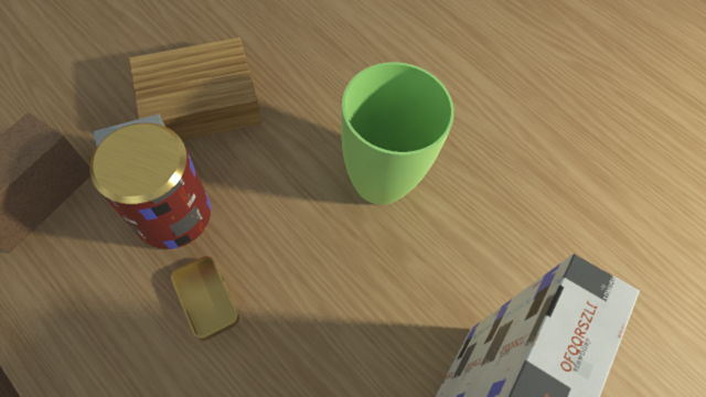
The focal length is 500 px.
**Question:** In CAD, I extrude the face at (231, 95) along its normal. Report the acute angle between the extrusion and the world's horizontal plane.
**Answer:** 90°

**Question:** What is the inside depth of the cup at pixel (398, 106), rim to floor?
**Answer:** 13 centimetres

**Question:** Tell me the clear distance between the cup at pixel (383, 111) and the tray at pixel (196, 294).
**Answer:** 15 centimetres

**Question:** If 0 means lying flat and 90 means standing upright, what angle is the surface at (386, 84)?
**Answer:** 88°

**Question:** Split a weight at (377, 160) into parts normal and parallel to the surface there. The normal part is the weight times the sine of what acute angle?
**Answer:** 1°

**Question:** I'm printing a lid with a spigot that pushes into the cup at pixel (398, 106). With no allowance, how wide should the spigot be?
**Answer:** 9 centimetres

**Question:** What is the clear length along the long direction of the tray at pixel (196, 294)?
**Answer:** 7 centimetres

